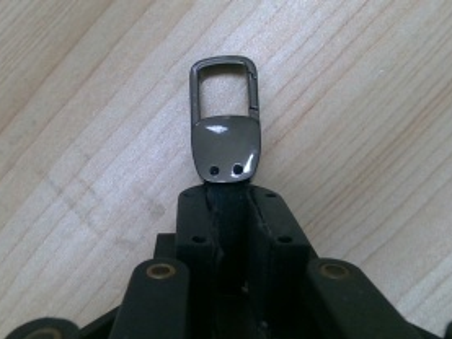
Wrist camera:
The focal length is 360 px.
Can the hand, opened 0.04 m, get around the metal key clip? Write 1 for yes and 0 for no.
1

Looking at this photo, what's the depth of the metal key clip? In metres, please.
0.091 m

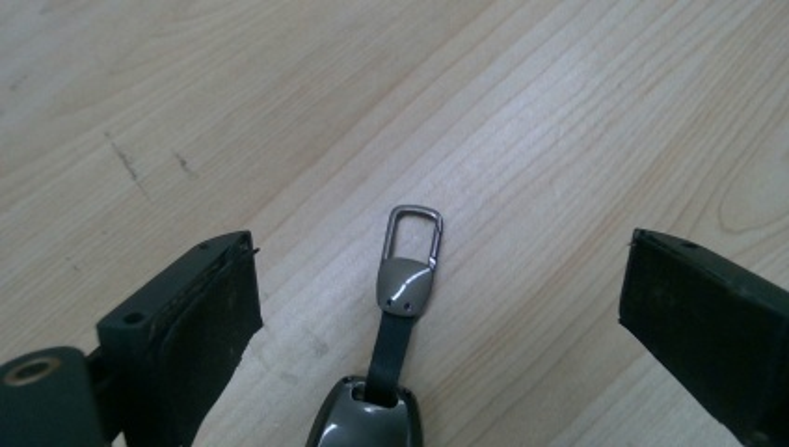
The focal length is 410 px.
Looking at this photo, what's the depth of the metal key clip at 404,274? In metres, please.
0.152 m

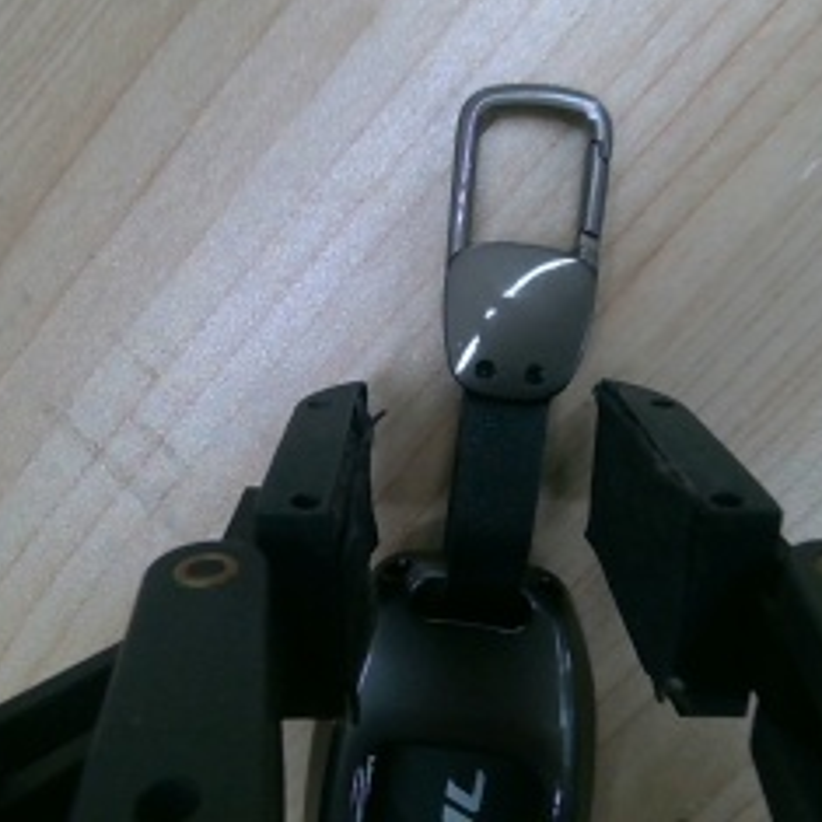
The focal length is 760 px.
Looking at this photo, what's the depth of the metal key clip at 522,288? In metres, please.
0.103 m

